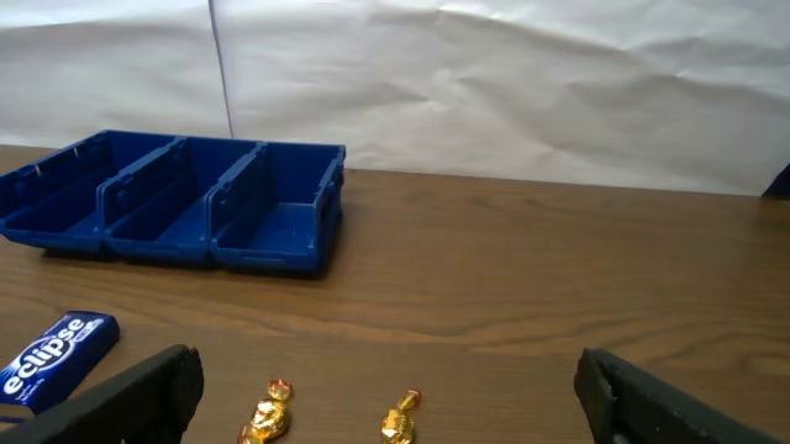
Operator: How far is the blue packet from my fingertips in centimeters? Format: JSON
Robot: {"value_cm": 27.4}
Operator: how far do I still have to push forward to be even with the blue box at (157, 196)
Give it in centimeters. Format: JSON
Robot: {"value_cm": 31.2}
Operator: Can you confirm the blue box at (157, 196) lies to the right of the end effector? Format: JSON
Robot: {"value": false}
